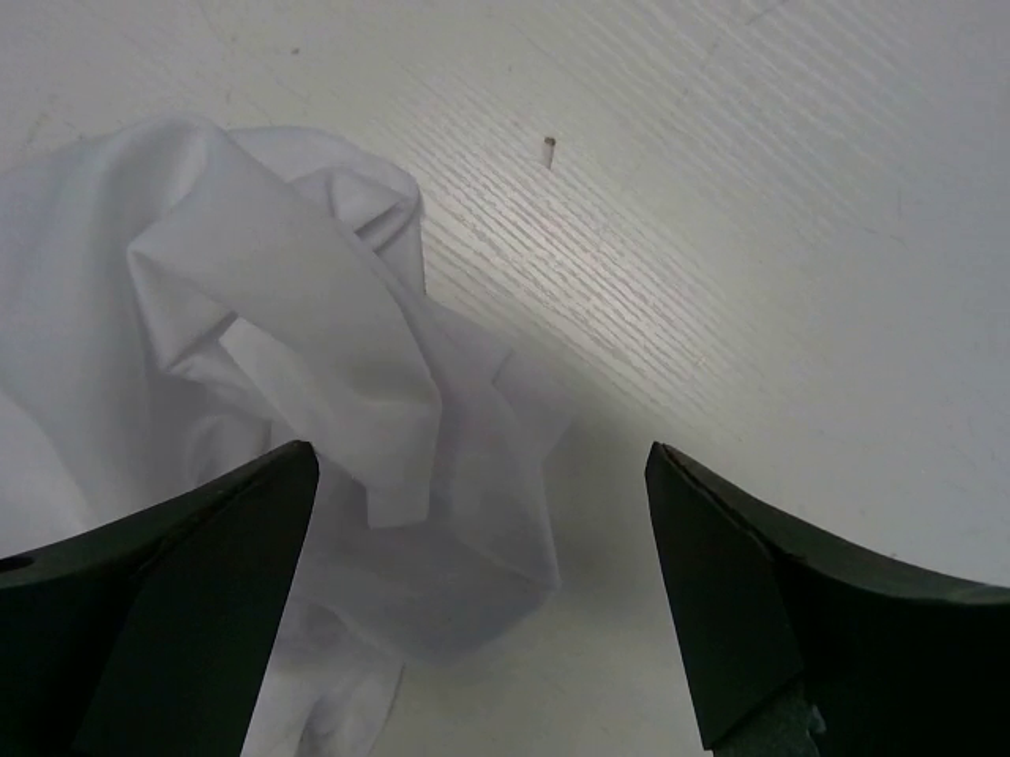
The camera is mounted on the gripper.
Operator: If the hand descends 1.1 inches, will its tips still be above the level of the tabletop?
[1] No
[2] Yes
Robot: [2]
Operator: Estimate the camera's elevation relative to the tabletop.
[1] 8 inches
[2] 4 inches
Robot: [1]
